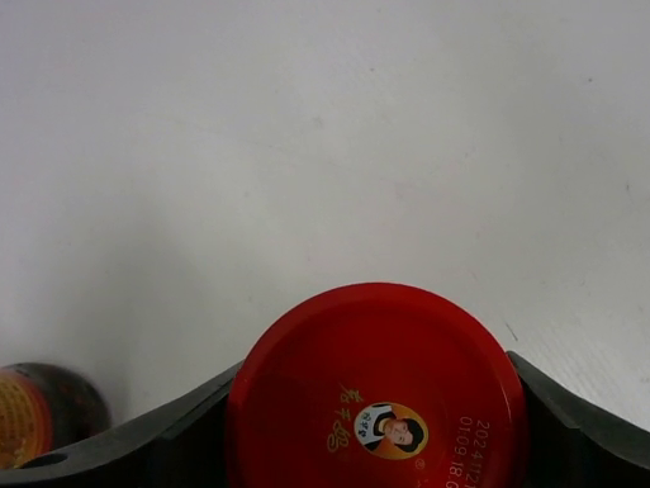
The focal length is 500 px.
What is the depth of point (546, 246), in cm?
25.1
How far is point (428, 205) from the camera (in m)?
0.256
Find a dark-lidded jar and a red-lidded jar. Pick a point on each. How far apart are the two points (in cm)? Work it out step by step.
Dark-lidded jar: at (48, 407), depth: about 19.5 cm
Red-lidded jar: at (378, 436), depth: about 10.7 cm
Offset in the image plane: about 13.5 cm
Depth offset = 19.5 - 10.7 = 8.8 cm
Distance = sqrt(offset in the image plane^2 + depth offset^2) = sqrt(13.5^2 + 8.8^2) = 16.1 cm
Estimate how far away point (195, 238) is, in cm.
25.4
